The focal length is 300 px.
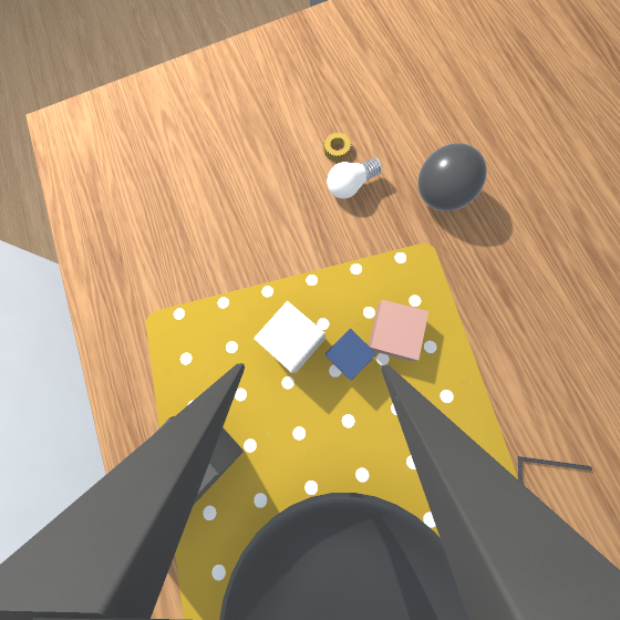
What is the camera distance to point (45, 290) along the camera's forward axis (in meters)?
0.576

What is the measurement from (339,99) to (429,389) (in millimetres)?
320

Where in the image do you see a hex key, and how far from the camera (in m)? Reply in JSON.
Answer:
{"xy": [547, 462], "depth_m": 0.245}

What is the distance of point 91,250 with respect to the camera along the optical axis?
31.3 cm

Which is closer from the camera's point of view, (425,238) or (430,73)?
(425,238)

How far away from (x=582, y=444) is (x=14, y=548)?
0.631 m

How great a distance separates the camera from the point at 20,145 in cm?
141.4

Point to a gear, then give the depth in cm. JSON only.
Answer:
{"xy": [334, 141], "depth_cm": 31.8}

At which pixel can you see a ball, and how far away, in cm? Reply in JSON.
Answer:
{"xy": [452, 176], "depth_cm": 25.1}

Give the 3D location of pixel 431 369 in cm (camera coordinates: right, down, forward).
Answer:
(10.8, 5.3, 26.8)

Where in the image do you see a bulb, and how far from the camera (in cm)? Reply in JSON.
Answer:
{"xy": [351, 176], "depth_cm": 27.9}

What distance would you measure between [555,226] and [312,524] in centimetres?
34.6

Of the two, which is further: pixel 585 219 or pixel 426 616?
pixel 585 219

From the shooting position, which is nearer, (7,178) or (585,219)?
(585,219)

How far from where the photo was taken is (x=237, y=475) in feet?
0.851

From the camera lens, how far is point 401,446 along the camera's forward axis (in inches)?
10.11

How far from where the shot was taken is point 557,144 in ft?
1.010

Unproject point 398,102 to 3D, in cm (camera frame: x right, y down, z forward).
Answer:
(9.6, -22.7, 32.9)

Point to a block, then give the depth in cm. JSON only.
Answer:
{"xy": [399, 330], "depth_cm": 25.5}

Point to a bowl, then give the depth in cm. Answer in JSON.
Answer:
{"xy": [343, 566], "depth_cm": 23.8}

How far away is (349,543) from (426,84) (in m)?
0.454

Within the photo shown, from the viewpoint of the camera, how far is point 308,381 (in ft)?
0.894

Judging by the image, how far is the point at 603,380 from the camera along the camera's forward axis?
259 mm
